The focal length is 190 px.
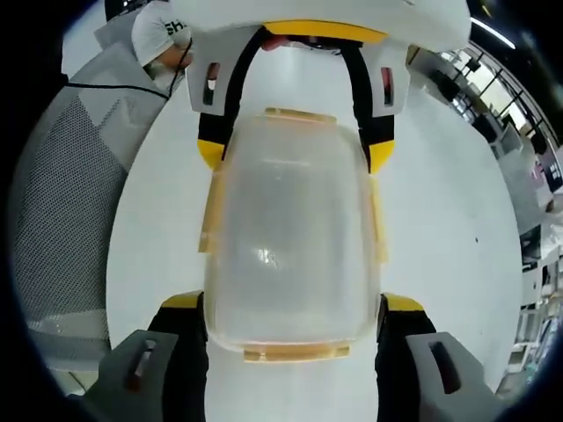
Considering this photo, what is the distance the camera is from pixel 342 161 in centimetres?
17.2

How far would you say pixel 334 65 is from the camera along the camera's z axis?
1.121 ft

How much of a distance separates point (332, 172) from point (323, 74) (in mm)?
296

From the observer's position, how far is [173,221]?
17.3 centimetres

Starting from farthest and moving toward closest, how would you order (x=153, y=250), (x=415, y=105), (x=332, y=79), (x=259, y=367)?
(x=415, y=105) → (x=332, y=79) → (x=153, y=250) → (x=259, y=367)

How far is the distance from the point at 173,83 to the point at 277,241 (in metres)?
0.37

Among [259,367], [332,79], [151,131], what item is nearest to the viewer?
[259,367]

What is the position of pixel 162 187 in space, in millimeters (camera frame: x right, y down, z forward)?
(-150, -31, 183)

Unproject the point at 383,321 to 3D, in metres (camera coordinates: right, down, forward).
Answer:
(0.051, 0.058, 0.078)

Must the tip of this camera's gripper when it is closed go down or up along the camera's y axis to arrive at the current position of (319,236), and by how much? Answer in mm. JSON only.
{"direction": "up", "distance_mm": 36}

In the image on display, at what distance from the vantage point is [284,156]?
0.555 feet

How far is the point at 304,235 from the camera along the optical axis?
0.15 meters

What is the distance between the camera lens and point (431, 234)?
212 millimetres

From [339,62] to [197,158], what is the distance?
43.6 centimetres

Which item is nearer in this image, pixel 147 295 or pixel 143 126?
pixel 147 295

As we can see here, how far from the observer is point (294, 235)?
0.15 metres

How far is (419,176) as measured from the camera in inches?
9.68

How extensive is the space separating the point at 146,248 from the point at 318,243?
18.2 centimetres

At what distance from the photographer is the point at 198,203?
0.18 metres

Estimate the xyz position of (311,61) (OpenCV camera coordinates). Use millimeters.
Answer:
(56, -367, 333)

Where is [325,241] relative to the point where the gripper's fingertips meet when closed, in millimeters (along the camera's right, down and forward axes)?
(19, -32, 23)

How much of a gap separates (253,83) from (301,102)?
0.10m

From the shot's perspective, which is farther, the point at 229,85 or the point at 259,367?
the point at 259,367

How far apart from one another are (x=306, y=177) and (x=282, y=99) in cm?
17.3

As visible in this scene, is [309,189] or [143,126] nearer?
[309,189]

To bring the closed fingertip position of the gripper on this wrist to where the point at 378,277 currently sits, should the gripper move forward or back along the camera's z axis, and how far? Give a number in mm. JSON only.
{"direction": "forward", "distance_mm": 43}

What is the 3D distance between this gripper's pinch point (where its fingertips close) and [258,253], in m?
0.04
